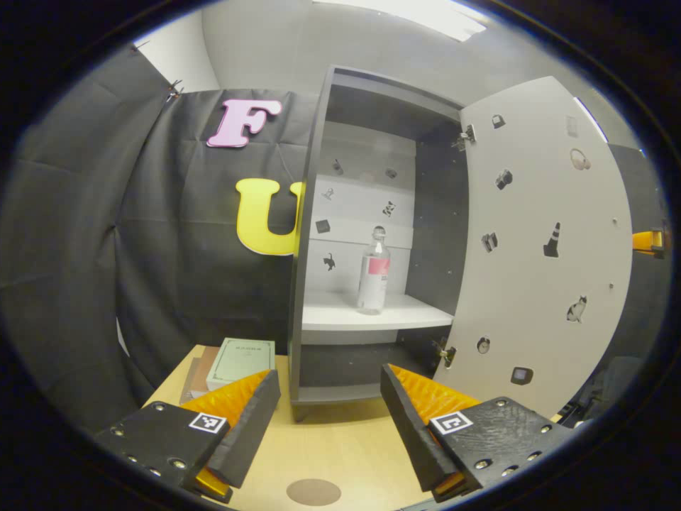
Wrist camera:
estimated 3D distance, the green book at pixel [240, 358] to the white shelf at pixel [373, 322] (centimeters): 42.3
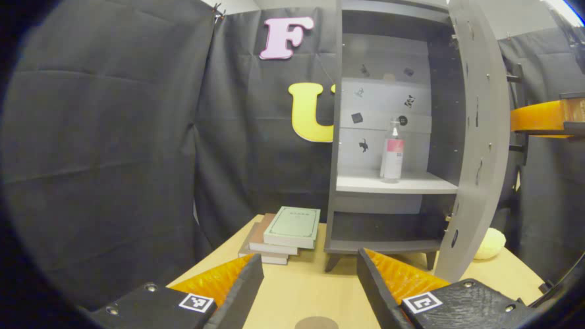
estimated 3D distance, the spot at [305, 145] to the table at pixel [298, 292] (centimeters): 73.3
